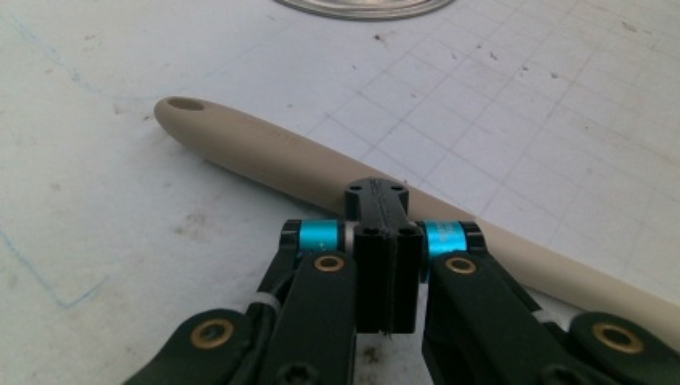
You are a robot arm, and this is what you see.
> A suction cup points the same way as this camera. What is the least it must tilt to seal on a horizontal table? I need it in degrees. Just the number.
32
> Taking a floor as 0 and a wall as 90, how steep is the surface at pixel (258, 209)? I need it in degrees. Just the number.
0
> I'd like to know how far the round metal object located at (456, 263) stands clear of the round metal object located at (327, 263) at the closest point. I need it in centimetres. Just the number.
2
